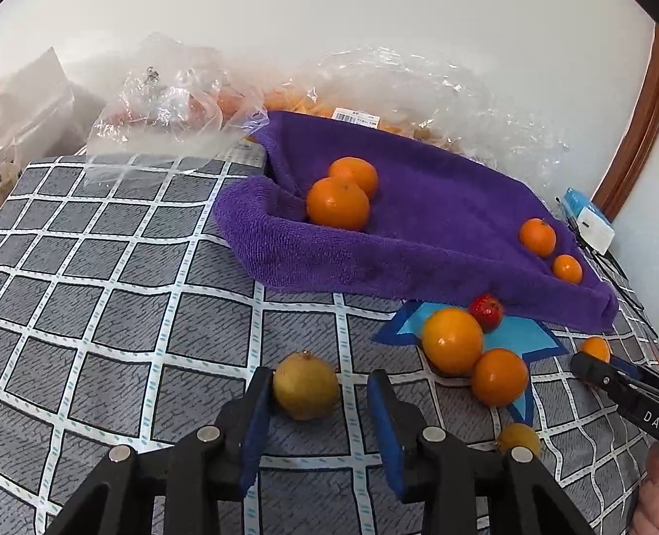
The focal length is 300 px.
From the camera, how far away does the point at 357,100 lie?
0.36 metres

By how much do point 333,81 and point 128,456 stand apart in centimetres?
42.5

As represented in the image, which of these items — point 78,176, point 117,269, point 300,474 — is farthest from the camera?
point 78,176

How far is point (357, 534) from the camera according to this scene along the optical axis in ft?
0.26

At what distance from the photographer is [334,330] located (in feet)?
0.48

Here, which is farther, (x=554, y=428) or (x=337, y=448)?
(x=554, y=428)

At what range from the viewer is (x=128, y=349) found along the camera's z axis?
111 mm

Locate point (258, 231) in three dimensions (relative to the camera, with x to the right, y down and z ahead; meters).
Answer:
(-0.033, -0.017, 0.138)

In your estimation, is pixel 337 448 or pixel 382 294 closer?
pixel 337 448

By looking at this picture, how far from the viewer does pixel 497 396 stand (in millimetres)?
123

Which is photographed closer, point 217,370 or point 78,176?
point 217,370

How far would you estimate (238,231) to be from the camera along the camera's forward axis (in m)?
0.14

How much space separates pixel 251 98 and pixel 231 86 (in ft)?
0.09

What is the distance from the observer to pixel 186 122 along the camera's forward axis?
0.24 metres

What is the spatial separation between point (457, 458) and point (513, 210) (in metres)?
0.35

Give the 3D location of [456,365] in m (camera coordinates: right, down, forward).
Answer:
(0.062, 0.046, 0.132)

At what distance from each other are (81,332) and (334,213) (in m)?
0.15

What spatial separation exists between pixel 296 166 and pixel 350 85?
202 mm

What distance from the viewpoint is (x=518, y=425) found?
114mm

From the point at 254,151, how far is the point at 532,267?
0.929 feet

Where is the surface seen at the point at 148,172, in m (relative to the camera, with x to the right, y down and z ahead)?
(-0.144, -0.080, 0.204)

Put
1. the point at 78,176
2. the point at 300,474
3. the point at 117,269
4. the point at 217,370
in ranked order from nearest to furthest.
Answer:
the point at 300,474, the point at 217,370, the point at 117,269, the point at 78,176

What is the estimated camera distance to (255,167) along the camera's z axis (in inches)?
9.63
